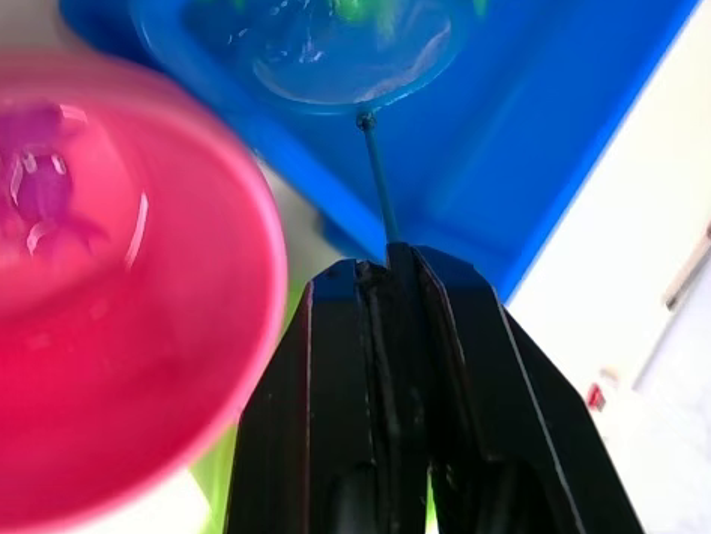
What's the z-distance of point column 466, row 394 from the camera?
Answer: Approximately 0.062 meters.
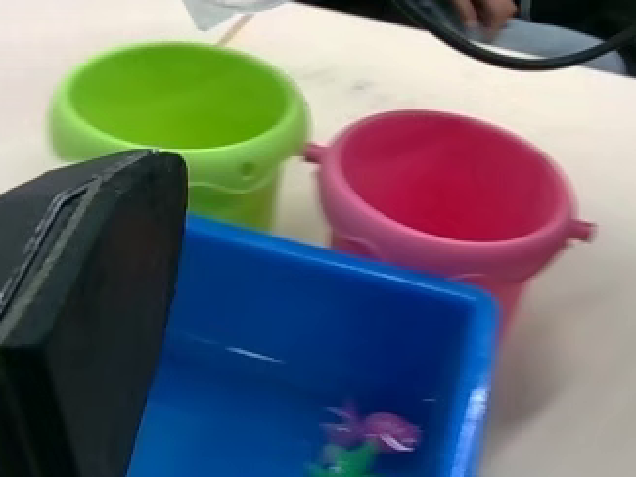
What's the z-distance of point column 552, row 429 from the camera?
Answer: Approximately 0.308 meters.
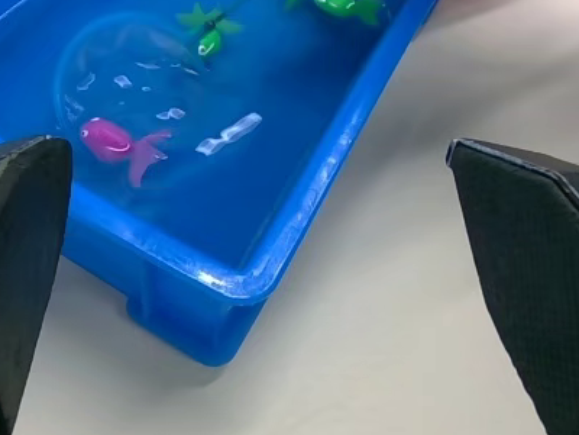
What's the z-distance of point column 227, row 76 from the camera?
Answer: Approximately 0.262 meters.
